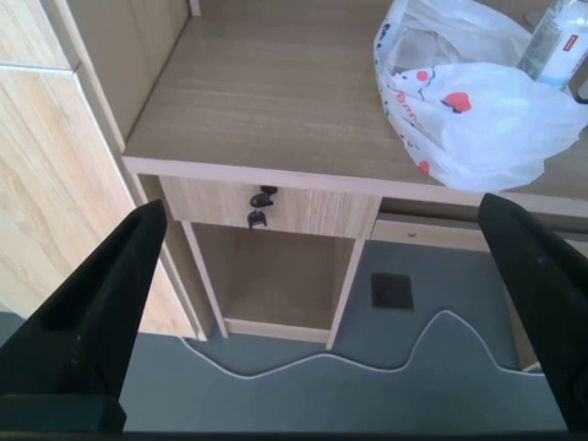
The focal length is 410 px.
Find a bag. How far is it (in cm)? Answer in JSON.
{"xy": [483, 121], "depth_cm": 39.3}
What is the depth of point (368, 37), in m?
0.633
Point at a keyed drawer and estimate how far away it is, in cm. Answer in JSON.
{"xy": [309, 212], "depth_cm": 54.9}
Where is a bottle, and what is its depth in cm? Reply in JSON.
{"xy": [575, 20], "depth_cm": 38.3}
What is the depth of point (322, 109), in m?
0.535
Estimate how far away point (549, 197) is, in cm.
46.5
